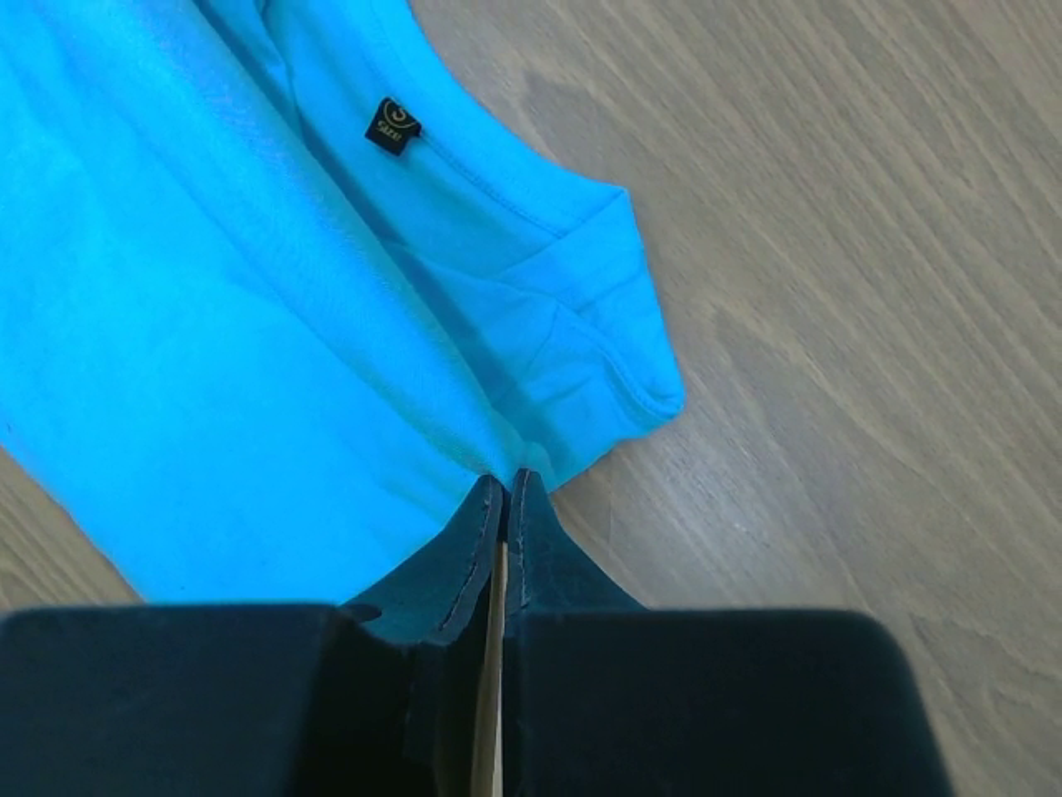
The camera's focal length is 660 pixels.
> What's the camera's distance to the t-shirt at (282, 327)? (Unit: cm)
Its depth is about 23.0 centimeters.
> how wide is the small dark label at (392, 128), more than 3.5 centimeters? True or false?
False
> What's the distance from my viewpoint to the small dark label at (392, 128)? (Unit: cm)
I'd say 22.9 centimeters.
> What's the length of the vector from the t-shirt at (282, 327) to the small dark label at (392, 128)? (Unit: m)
Straight line: 0.080 meters.
